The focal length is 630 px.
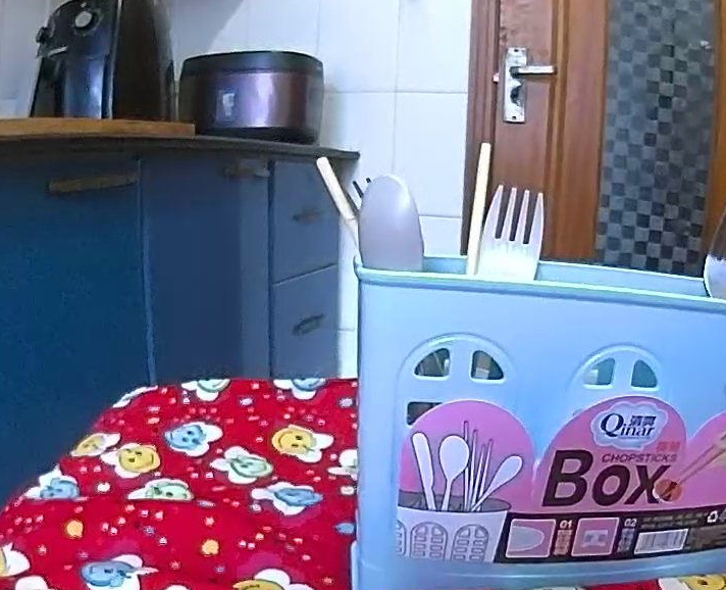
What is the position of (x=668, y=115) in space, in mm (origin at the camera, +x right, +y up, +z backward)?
(660, 440, -1266)

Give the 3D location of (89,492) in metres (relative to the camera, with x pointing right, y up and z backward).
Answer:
(-0.164, -0.108, -0.334)

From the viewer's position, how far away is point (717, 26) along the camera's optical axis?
1.19 meters

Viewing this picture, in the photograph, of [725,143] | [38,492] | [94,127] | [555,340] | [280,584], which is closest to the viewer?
[555,340]

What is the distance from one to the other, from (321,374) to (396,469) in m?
1.26

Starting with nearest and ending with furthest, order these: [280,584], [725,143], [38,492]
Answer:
[280,584] → [38,492] → [725,143]

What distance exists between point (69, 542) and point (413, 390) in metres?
0.20

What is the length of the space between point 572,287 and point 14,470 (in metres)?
0.60

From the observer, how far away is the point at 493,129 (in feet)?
4.50

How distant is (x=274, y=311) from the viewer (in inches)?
47.26

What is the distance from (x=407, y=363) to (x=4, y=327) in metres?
0.51

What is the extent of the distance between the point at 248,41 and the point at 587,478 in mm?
1545

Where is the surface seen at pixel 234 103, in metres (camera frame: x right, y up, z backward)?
(-0.255, 0.396, -1.222)

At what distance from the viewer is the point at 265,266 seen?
3.776 ft

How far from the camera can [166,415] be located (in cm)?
43.9

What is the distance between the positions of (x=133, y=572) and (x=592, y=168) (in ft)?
4.26

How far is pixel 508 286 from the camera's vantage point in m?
0.21

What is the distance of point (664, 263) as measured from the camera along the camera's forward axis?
1.32 meters

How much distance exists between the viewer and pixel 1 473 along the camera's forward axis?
55.7 cm

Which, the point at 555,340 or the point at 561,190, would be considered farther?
the point at 561,190

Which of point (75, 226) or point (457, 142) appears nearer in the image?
point (75, 226)

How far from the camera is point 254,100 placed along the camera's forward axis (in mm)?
1223

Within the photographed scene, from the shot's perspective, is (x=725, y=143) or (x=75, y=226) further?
(x=725, y=143)
